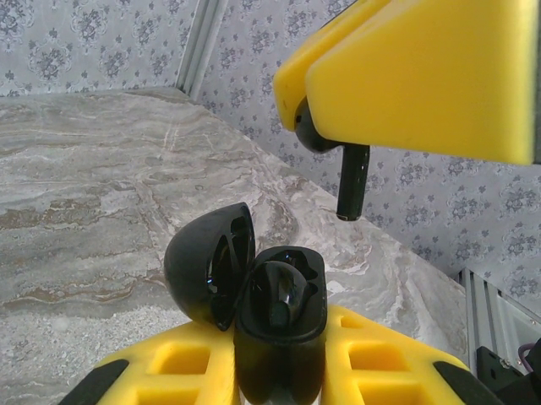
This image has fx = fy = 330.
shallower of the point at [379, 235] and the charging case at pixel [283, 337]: The charging case at pixel [283, 337]
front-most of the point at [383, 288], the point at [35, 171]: The point at [35, 171]
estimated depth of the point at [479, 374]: 0.422 m
